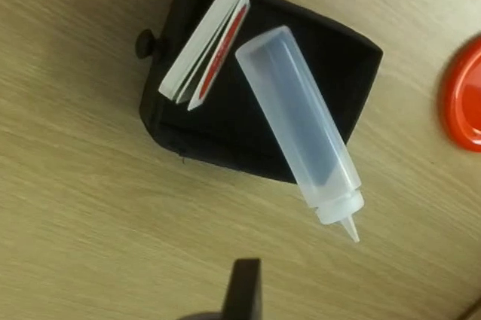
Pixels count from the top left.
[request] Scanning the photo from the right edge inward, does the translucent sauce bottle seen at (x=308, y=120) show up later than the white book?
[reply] no
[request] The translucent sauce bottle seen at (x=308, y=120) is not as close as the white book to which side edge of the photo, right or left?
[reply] left
